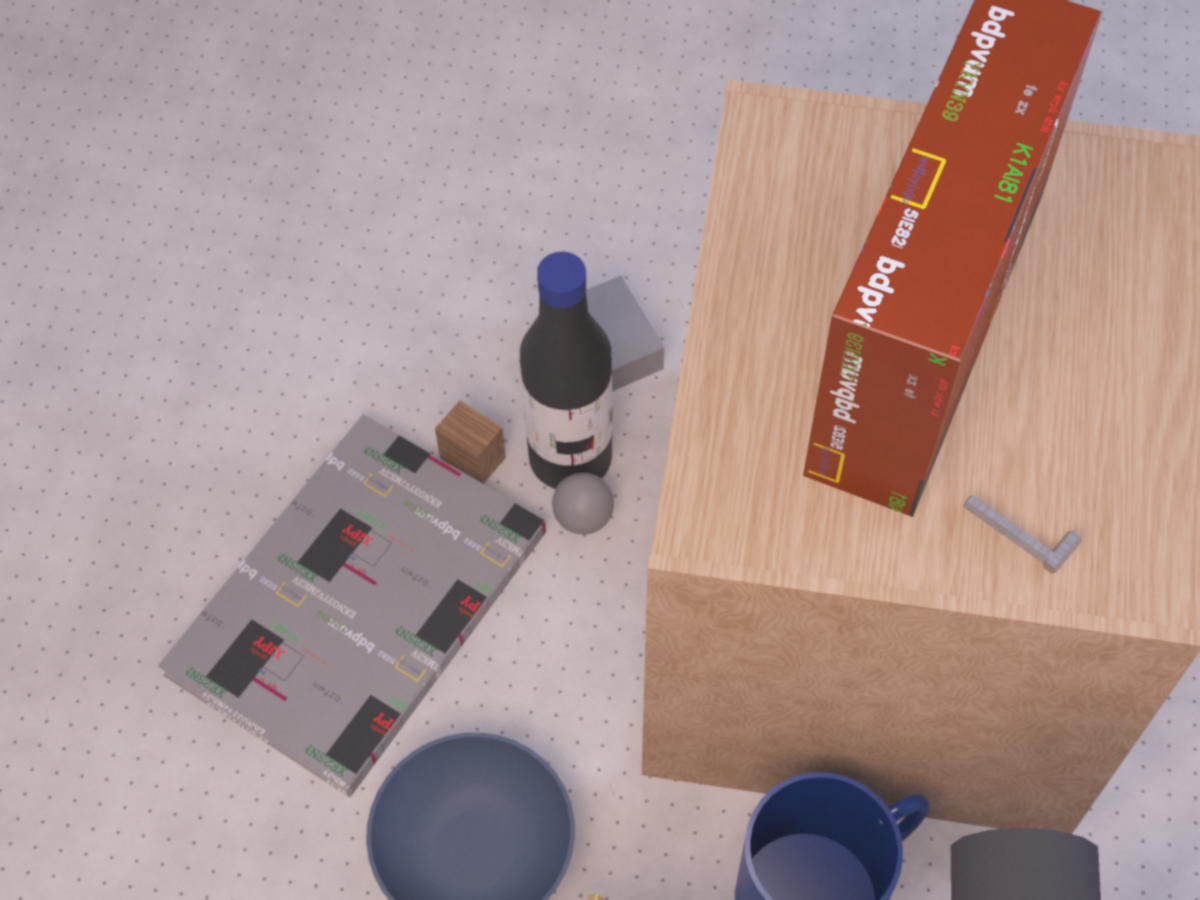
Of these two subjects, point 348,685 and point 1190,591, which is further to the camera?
point 348,685

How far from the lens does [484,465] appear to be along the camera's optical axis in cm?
131.2

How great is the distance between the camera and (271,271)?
1.42 meters

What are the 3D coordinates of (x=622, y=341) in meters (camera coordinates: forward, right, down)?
(1.351, 0.016, -0.078)

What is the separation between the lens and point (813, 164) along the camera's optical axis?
42.08 inches

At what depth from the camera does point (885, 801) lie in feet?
3.93

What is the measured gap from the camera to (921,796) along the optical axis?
3.689ft

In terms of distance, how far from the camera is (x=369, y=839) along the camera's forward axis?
3.821ft

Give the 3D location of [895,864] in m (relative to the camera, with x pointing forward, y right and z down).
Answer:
(1.092, 0.171, 0.240)

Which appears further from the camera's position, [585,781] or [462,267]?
[462,267]

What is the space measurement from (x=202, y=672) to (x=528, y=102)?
1.743ft

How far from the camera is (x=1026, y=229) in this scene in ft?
3.31

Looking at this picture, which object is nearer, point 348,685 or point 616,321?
point 348,685

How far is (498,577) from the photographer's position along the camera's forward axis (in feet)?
4.19

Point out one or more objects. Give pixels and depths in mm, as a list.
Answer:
- mug [825, 841]: 1201 mm
- book [354, 603]: 1269 mm

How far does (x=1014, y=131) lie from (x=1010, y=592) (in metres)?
0.23

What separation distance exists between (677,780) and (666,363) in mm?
317

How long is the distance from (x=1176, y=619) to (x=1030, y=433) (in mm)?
122
